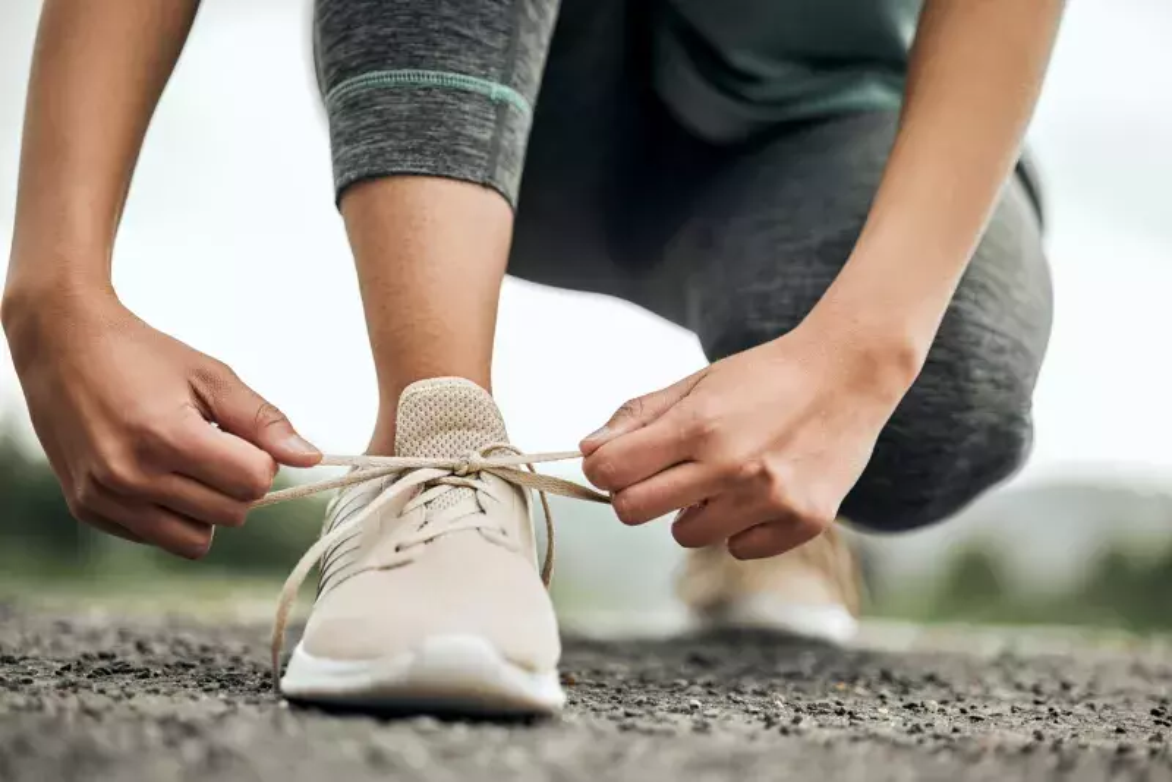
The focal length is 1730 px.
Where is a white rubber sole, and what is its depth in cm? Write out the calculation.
Location: (425, 680)
Edge pixels: (282, 680), (560, 686)
Size in the image = sqrt((560 - 282)^2 + (686 - 680)^2) = 278 px
Physical size ≈ 9.9 cm
Depth = focal length * physical size / size in the image = 1730 * 9.9 / 278 = 61.6 cm
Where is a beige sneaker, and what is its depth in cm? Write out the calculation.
Location: (434, 580)
Edge pixels: (416, 709), (454, 378)
Size in the image = sqrt((454 - 416)^2 + (709 - 378)^2) = 333 px
Physical size ≈ 12.6 cm
Depth = focal length * physical size / size in the image = 1730 * 12.6 / 333 = 65.5 cm
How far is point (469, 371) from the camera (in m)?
0.745
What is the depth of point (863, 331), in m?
0.711
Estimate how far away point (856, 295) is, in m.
0.718
